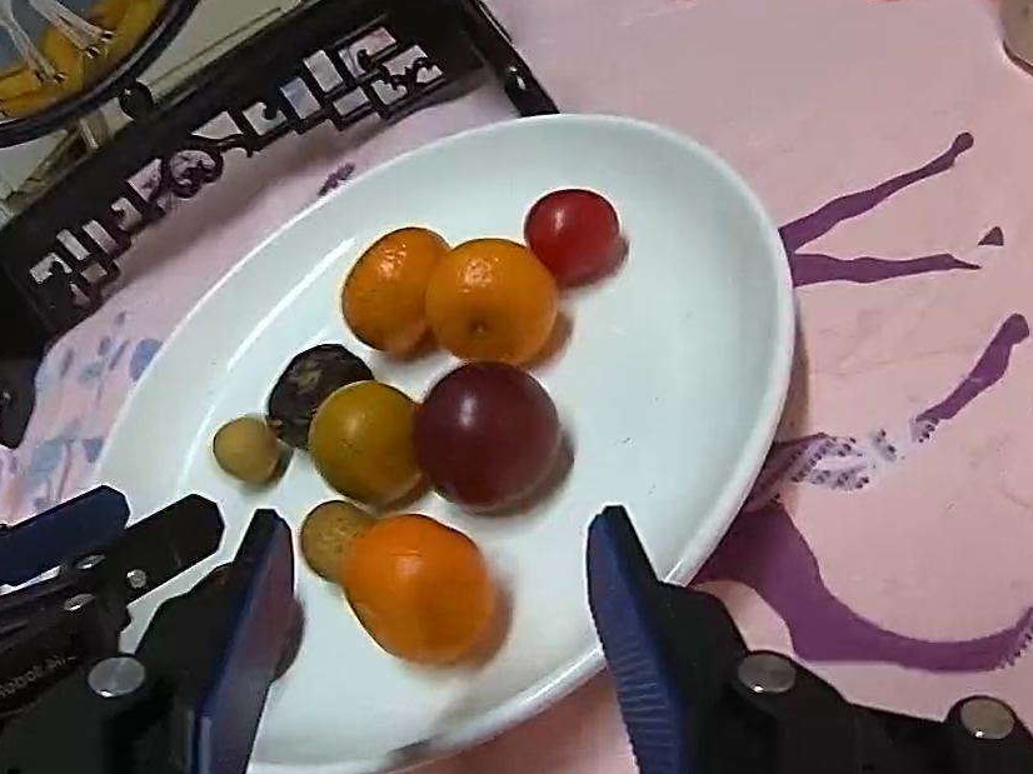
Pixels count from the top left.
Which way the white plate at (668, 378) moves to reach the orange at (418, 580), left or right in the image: left.
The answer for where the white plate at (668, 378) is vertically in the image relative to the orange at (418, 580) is up.
